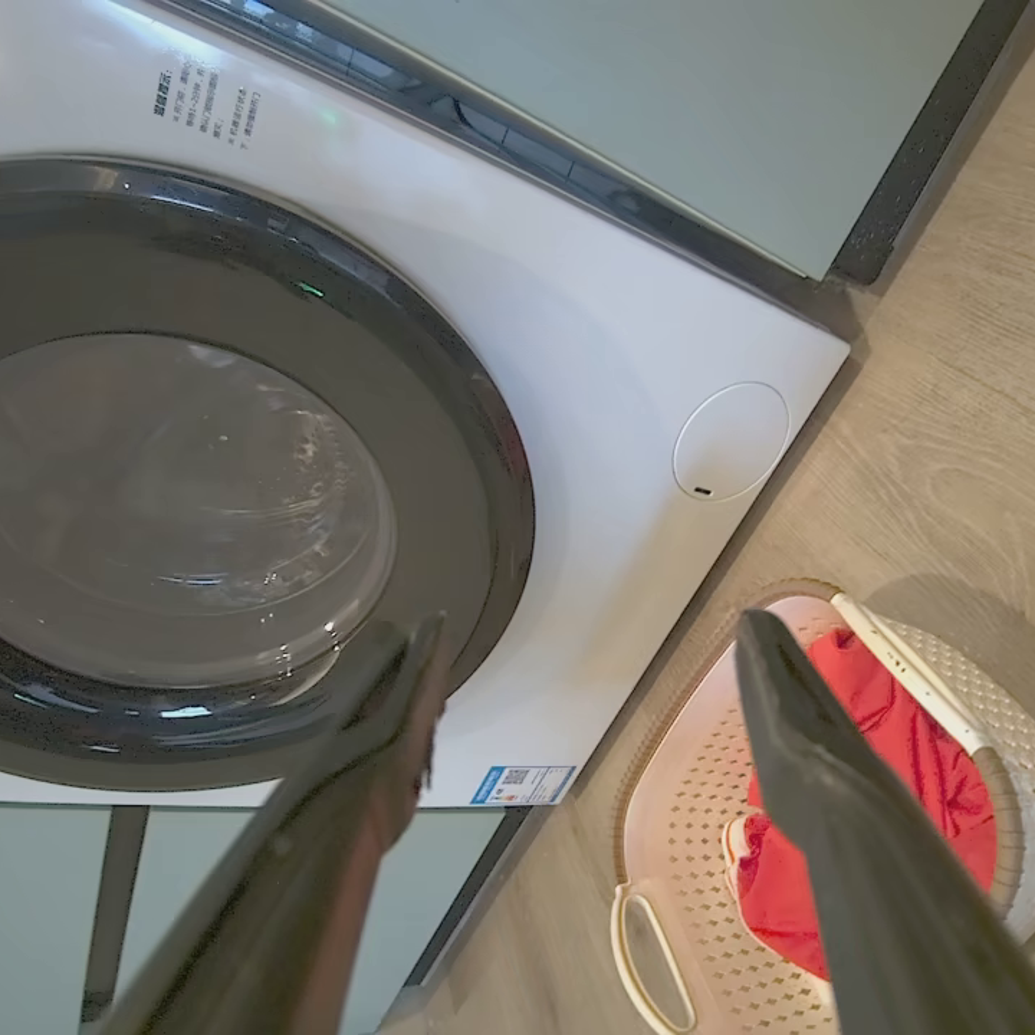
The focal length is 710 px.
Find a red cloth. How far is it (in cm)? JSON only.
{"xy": [910, 742], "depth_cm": 43.1}
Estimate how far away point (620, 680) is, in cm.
73.4
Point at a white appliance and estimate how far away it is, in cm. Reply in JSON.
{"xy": [168, 368], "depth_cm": 44.4}
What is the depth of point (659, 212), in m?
0.495
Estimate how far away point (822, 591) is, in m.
0.422
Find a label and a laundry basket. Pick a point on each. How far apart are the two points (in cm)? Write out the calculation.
Label: at (521, 785), depth ≈ 78.0 cm
Laundry basket: at (751, 994), depth ≈ 47.8 cm
Offset in the image plane ≈ 18.5 cm
Depth offset = 78.0 - 47.8 = 30.2 cm
Straight-line distance = sqrt(offset in the image plane^2 + depth offset^2) = sqrt(18.5^2 + 30.2^2) = 35.4 cm
